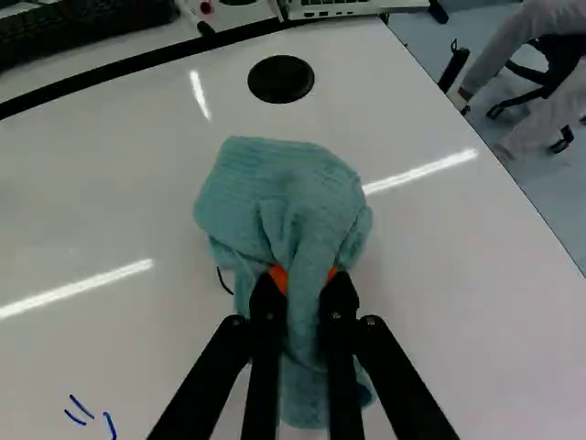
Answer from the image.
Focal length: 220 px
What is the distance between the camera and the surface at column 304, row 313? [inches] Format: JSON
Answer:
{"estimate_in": 4.7}
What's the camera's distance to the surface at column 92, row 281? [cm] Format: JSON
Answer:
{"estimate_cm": 21.0}
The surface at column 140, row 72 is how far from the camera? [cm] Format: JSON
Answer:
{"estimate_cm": 30.6}
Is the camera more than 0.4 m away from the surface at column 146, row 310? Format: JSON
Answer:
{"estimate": false}
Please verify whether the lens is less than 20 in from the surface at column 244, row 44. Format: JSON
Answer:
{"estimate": true}
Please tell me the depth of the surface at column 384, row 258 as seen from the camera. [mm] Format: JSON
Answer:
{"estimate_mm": 217}
